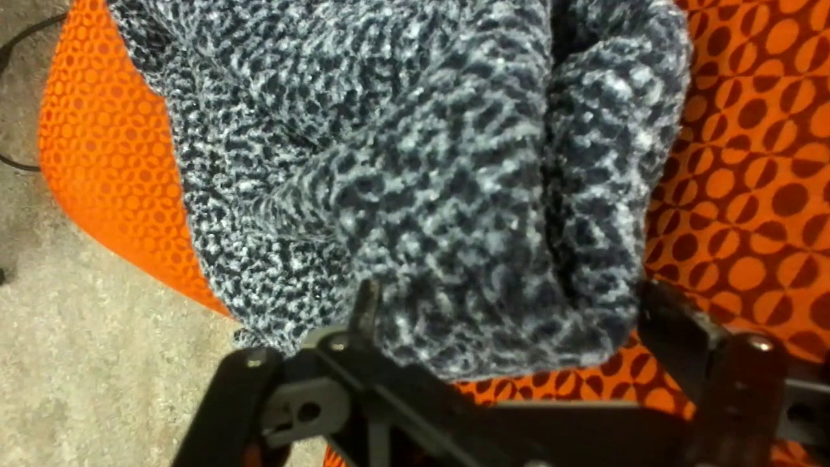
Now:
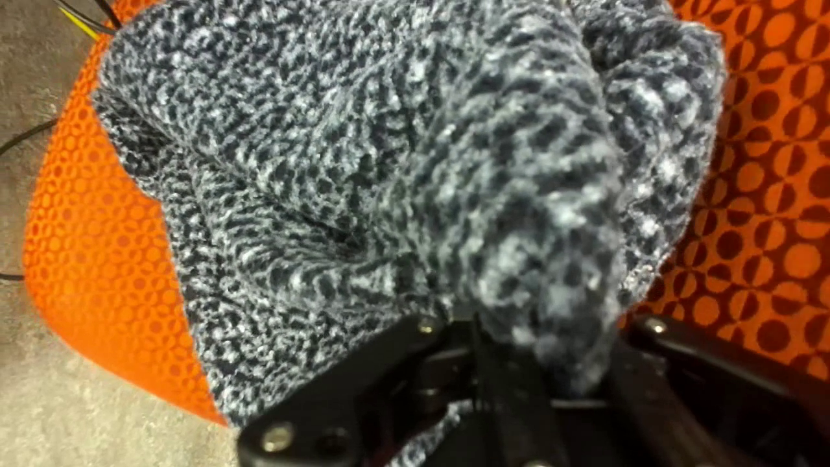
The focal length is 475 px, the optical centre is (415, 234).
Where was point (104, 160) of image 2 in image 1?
[113, 53]
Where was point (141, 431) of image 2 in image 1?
[148, 322]
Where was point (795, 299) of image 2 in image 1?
[703, 218]
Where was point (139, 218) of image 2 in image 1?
[146, 113]
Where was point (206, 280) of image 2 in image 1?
[200, 175]
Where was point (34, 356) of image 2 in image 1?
[50, 244]
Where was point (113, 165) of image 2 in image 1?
[122, 59]
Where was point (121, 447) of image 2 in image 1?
[130, 335]
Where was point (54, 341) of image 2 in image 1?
[69, 232]
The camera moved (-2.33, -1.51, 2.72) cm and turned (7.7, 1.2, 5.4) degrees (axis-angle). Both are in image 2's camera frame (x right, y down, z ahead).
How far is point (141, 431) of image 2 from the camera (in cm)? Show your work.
In image 1: (148, 322)
Lens distortion: small
Without the rotation = (148, 322) rotated by (-7.7, -1.2, -5.4) degrees = (137, 419)
Disparity in y = 419 - 431 = -12 px
Pixels from centre = 419 - 234 = 185 px
Depth = (focal length * move down - pixels from centre * move ahead) / disparity = (475 * (-1.51) - 185 * 2.72) / (-12) = (-717.25 - 503.2) / (-12) = -1220.45 / (-12) = 101.7 cm
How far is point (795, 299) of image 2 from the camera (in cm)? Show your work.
In image 1: (703, 218)
Lens distortion: small
Without the rotation = (703, 218) rotated by (-7.7, -1.2, -5.4) degrees = (690, 255)
Disparity in x = 690 - 795 = -105 px
Pixels from centre = 690 - 415 = 275 px
Depth = (focal length * move right - pixels from centre * move ahead) / disparity = (475 * (-2.33) - 275 * 2.72) / (-105) = (-1106.75 - 748) / (-105) = -1854.75 / (-105) = 17.7 cm
